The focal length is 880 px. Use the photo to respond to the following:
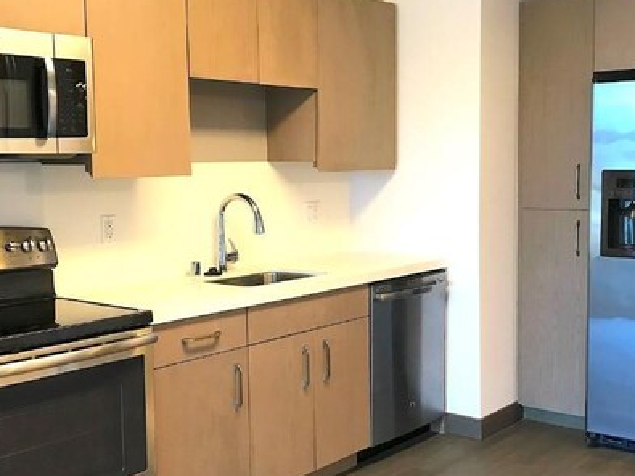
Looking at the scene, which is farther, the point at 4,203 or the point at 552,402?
the point at 552,402

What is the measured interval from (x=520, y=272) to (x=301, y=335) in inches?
58.6

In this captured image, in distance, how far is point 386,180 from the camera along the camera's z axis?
451cm

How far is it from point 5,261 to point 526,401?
107 inches

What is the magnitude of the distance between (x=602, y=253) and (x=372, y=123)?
1.24 meters

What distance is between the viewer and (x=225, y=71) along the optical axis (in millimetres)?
3464

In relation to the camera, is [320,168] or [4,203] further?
[320,168]

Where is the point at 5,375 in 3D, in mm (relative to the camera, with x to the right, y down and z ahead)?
(-860, 380, 2447)

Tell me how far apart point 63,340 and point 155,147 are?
2.93ft

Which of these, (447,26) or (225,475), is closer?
(225,475)

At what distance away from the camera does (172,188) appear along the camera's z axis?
367 cm

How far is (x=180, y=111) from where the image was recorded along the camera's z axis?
3.28m

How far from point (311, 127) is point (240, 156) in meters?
0.34

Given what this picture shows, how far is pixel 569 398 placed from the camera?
435cm

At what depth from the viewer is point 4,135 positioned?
8.96 feet

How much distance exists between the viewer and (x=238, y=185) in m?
3.98

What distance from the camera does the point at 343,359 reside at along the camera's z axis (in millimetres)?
3722

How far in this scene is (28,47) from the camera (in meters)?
2.77

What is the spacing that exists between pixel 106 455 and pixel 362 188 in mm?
2276

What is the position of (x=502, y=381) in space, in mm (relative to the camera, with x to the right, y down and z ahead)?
(938, 730, 4408)

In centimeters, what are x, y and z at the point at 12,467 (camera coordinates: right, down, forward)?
(-87, 65, 251)
